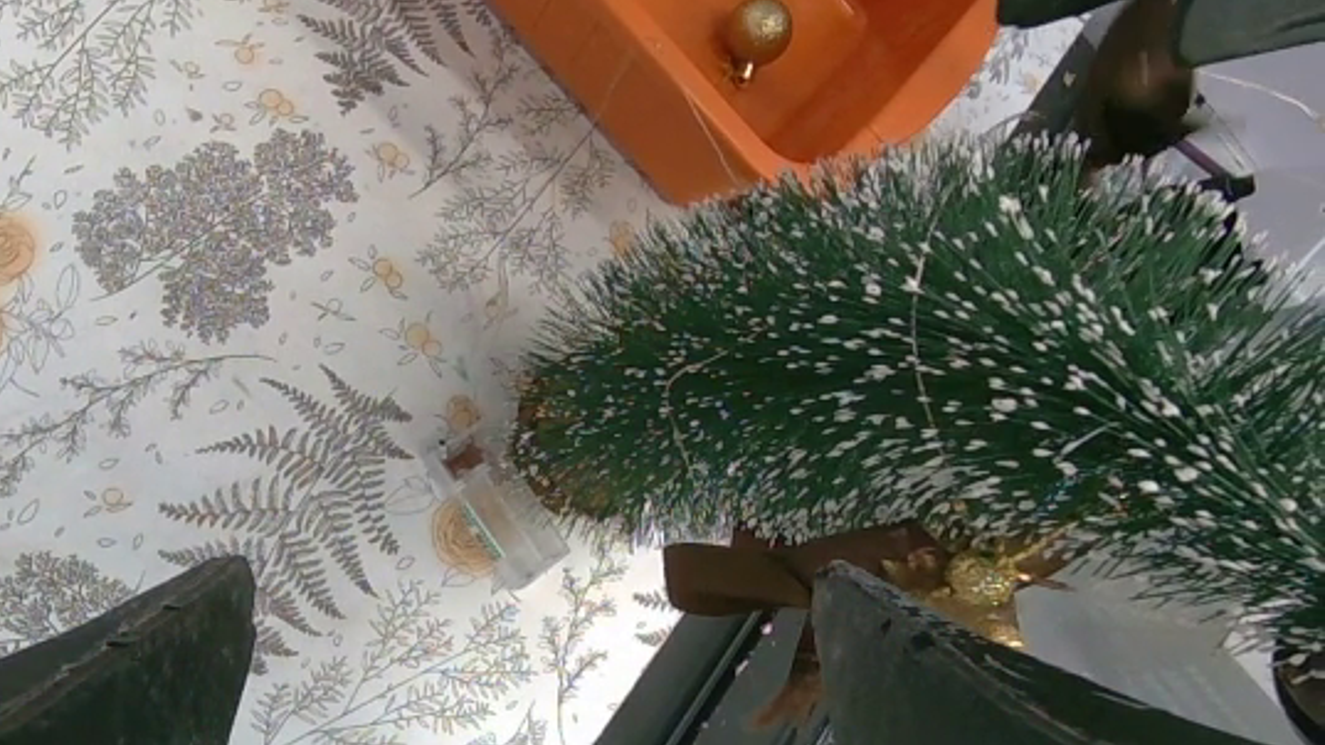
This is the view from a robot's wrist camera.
Would the tree mostly fit inside a crop of the image's right half?
(1) no (2) yes
2
Suppose the image is mirrored across its vertical midline. Is the tree then right or left of centre?
(1) left (2) right
1
